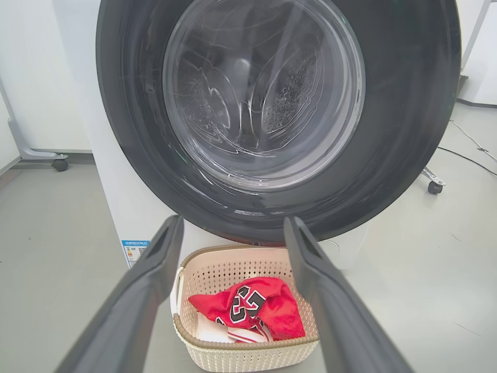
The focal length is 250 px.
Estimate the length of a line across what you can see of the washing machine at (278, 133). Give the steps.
True size ≈ 53.3 cm
Opposite edges: (87, 133), (442, 133)
Size in pixels = 442 - 87 = 355 px
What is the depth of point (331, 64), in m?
0.407
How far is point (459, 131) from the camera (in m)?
1.948
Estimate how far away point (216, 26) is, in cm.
38.8
